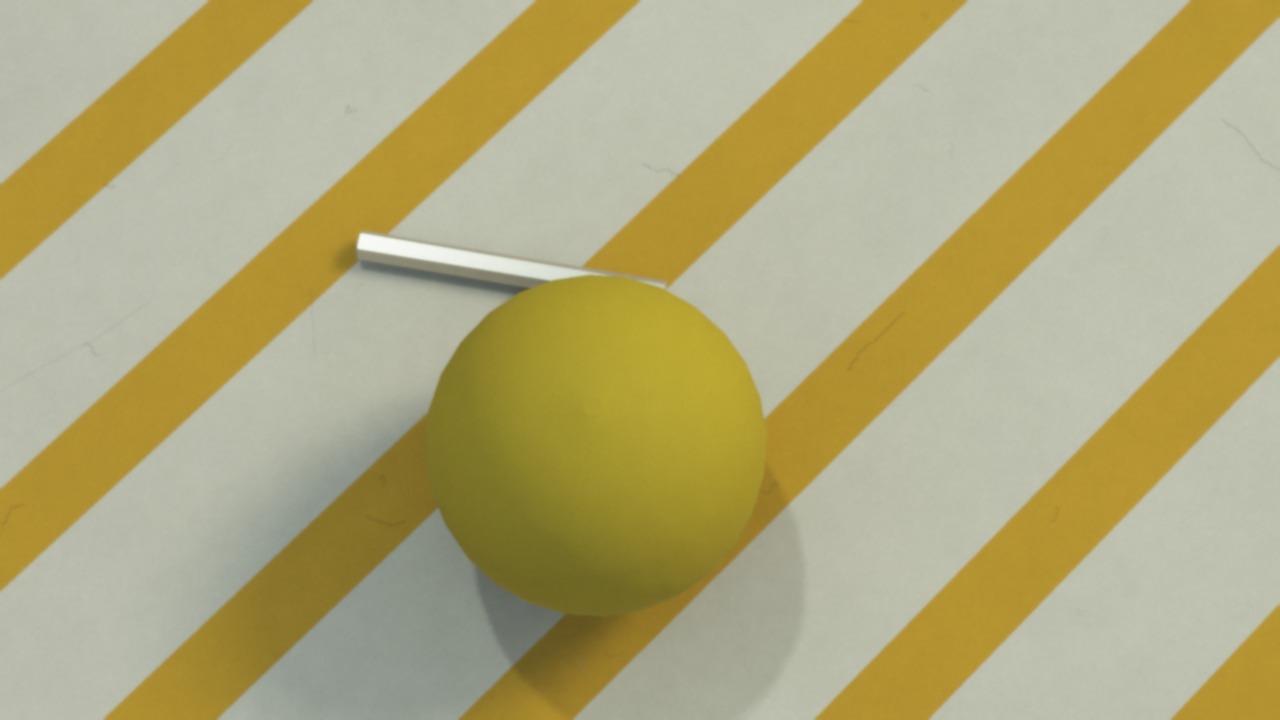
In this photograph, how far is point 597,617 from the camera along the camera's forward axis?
12.64 inches

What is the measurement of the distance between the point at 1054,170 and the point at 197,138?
131 millimetres

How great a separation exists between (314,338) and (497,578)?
57 mm

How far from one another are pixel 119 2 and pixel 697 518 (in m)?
0.13

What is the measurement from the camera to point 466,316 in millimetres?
332

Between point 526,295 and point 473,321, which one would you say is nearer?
point 526,295

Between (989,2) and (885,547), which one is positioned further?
(989,2)

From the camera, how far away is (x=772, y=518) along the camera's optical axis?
1.065 feet

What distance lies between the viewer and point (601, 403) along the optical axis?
281 millimetres

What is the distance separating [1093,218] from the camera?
0.34 meters

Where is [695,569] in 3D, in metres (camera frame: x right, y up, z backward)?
(0.007, -0.028, -0.294)

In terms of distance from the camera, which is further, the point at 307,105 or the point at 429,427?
the point at 307,105

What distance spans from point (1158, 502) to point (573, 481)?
95 millimetres

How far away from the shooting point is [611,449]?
11.04 inches

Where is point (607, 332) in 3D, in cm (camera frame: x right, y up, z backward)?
(-0.4, 0.4, -28.6)

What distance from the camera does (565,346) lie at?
0.935 feet

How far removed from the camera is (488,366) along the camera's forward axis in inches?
11.35

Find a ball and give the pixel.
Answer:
(596, 445)
